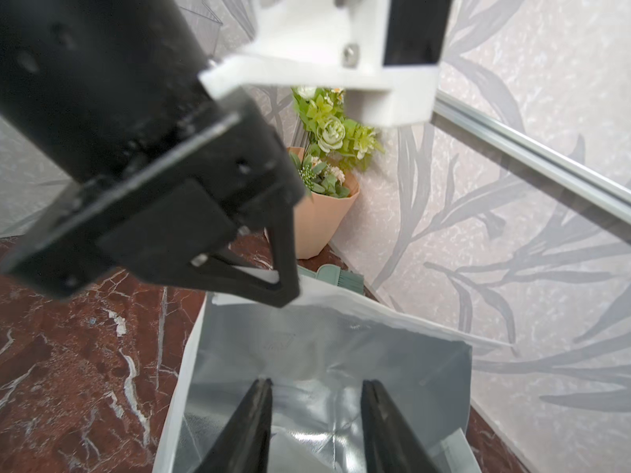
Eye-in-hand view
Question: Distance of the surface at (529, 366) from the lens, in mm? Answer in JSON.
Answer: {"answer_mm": 462}

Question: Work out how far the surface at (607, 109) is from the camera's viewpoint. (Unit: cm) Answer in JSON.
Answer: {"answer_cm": 35.2}

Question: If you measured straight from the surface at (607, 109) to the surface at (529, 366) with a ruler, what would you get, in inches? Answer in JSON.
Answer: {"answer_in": 15.1}

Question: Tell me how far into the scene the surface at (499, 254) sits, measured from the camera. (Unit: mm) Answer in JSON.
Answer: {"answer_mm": 469}

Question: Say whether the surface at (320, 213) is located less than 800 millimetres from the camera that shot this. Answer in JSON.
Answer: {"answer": true}

